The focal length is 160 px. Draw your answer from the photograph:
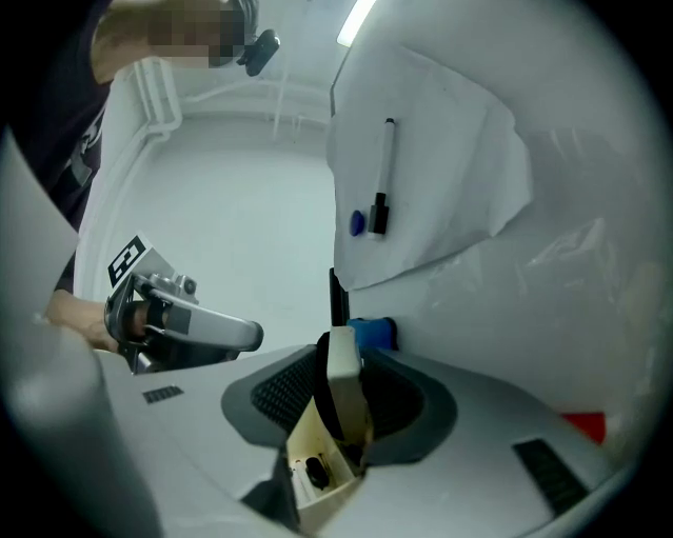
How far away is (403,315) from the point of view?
107 mm

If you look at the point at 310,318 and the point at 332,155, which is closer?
the point at 332,155

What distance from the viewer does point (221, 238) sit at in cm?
120.8

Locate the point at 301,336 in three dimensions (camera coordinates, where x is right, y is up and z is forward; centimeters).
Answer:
(-29.7, -57.6, 128.7)

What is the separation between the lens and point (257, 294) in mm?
1234

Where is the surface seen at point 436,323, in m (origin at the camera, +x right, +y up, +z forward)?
(0.057, -0.031, 0.080)

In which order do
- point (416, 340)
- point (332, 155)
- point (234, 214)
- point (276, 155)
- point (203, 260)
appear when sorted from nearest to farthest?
point (416, 340) → point (332, 155) → point (203, 260) → point (234, 214) → point (276, 155)

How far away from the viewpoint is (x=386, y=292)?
12.8 centimetres

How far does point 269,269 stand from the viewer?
4.317ft

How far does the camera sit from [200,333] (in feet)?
0.305

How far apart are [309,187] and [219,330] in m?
1.806

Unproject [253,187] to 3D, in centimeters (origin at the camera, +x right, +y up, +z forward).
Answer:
(-83.7, 81.7, 140.0)

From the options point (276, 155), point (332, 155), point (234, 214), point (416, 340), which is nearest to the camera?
point (416, 340)

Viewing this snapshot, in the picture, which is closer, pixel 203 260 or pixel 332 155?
pixel 332 155

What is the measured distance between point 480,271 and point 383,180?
4.06 inches

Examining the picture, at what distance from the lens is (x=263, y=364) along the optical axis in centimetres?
6.5

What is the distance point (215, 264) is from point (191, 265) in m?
0.219

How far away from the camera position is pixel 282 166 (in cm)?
156.7

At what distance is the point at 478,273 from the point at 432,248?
1.15 inches

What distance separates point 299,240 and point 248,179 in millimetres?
866

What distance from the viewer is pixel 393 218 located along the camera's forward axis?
0.120 meters

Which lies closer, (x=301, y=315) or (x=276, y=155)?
(x=301, y=315)

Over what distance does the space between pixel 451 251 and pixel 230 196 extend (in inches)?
70.01
